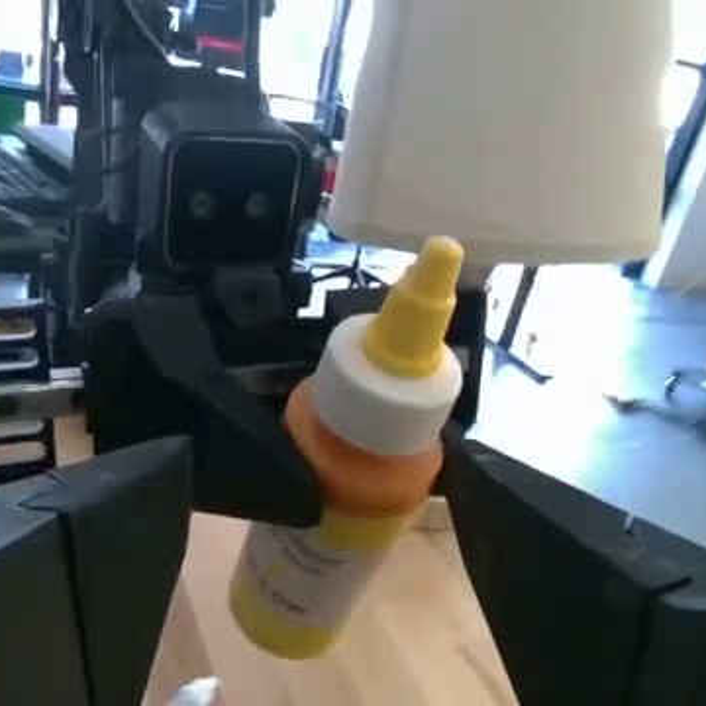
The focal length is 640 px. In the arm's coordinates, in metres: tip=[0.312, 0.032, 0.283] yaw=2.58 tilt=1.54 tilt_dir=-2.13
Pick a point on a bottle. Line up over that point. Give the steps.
Bottle: at (359, 452)
Where the gripper would land: below the picture
Gap right in the picture ≈ 0.007 m
Gap up in the picture ≈ 0.013 m
Picture right, in the arm's axes = (cos(yaw), sin(yaw)) = (cos(2.58), sin(2.58)) = (-0.846, 0.533)
Picture up, in the arm's axes = (-sin(yaw), cos(yaw)) = (-0.533, -0.846)
Move = gap right × picture right + gap up × picture up = 0.007 × (-0.846, 0.533) + 0.013 × (-0.533, -0.846) = (-0.013, -0.007) m
New position = tip + move = (0.312, 0.032) + (-0.013, -0.007) = (0.299, 0.025) m
Length of the move = √((-0.013)² + (-0.007)²) = 0.015 m
Already lined up (within 0.02 m)? 0.015 < 0.02, so yes
